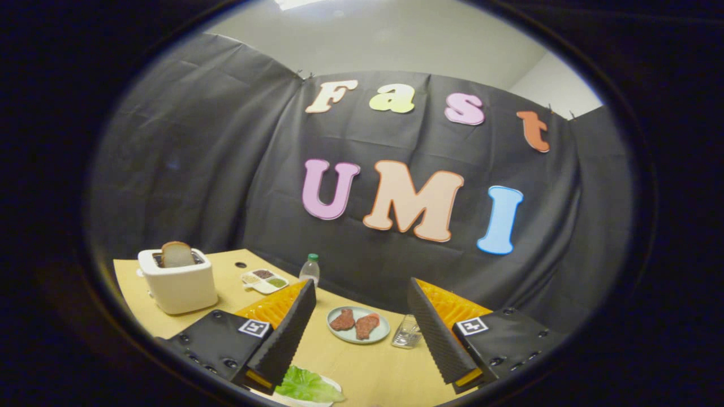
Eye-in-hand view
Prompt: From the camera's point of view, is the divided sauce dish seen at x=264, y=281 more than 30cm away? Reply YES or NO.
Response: YES

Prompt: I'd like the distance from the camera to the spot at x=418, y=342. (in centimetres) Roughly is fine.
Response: approximately 39cm

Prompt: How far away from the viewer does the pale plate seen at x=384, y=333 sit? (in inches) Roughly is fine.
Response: approximately 17in

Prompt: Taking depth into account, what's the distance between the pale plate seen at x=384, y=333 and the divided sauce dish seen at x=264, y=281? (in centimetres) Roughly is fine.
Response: approximately 47cm

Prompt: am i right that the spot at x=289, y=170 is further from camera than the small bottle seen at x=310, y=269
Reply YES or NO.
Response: YES

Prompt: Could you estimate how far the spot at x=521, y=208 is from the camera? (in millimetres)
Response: approximately 482mm

